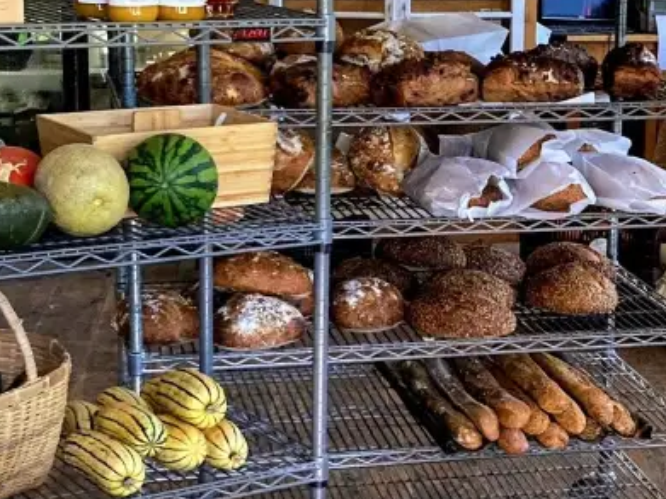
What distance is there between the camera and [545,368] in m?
3.84

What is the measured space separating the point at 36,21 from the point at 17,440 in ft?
2.35

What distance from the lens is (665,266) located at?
5883 mm

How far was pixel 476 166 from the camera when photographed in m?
3.61

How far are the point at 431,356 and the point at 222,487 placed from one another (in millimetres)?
649

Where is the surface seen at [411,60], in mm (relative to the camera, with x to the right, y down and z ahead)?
(175, -421, 3530)

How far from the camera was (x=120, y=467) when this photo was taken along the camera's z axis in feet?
9.73

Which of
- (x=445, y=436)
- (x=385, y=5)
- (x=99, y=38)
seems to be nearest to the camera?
(x=99, y=38)

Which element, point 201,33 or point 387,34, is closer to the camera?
point 201,33

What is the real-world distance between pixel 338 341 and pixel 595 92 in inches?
34.7

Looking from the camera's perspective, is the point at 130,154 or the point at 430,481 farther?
the point at 430,481

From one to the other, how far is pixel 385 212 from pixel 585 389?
2.14 feet

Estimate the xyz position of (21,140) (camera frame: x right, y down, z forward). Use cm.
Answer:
(-158, -55, 822)

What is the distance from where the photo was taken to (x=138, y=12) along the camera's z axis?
109 inches

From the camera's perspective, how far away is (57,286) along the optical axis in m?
6.80

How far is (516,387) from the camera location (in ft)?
12.2

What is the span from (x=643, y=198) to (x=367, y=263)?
693 millimetres

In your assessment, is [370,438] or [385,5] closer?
[370,438]

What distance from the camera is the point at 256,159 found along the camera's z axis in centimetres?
304

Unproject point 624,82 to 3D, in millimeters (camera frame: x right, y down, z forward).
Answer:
(678, -390, 3653)

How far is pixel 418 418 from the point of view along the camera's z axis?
12.1 ft

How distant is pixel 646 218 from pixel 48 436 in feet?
4.75

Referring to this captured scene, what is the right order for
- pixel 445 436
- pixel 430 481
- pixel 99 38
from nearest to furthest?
pixel 99 38 < pixel 445 436 < pixel 430 481
